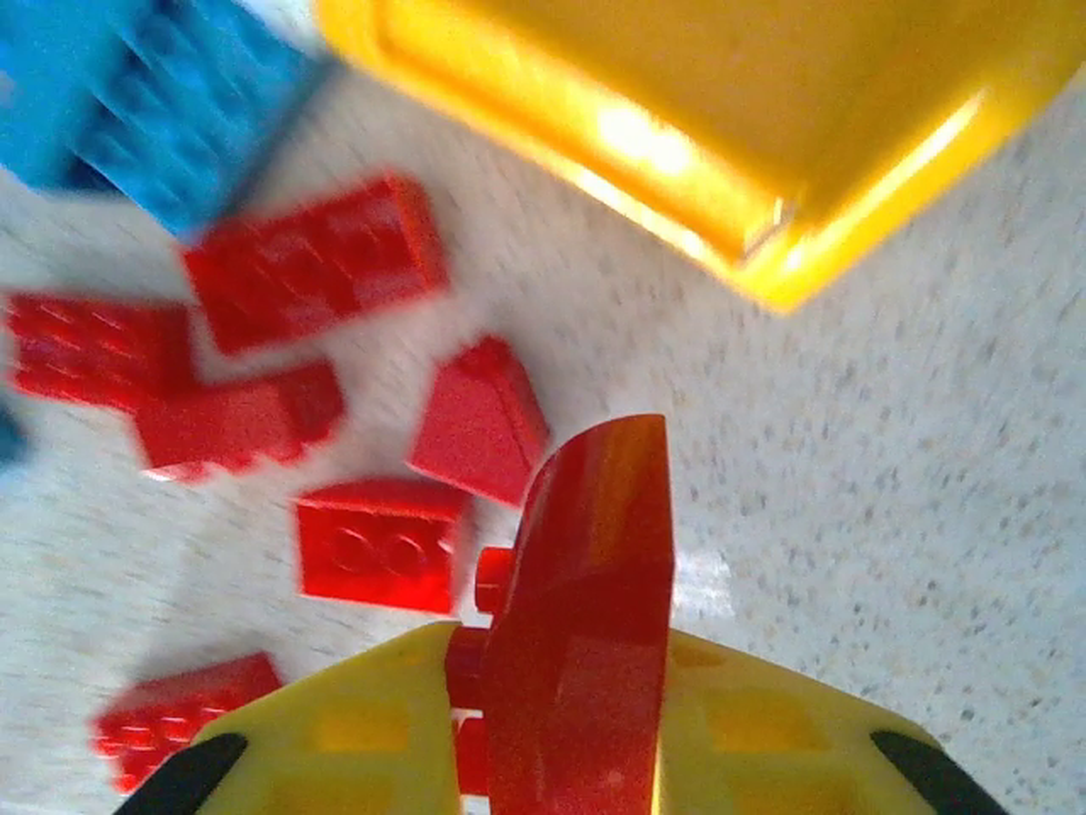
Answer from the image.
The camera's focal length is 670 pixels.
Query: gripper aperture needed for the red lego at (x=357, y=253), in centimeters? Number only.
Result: 2.9
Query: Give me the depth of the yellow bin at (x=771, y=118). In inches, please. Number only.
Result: 6.3
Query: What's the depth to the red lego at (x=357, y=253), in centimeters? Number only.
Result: 16.5
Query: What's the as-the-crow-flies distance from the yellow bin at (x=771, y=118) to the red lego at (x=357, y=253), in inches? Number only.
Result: 4.2
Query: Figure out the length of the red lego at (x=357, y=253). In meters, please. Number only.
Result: 0.065
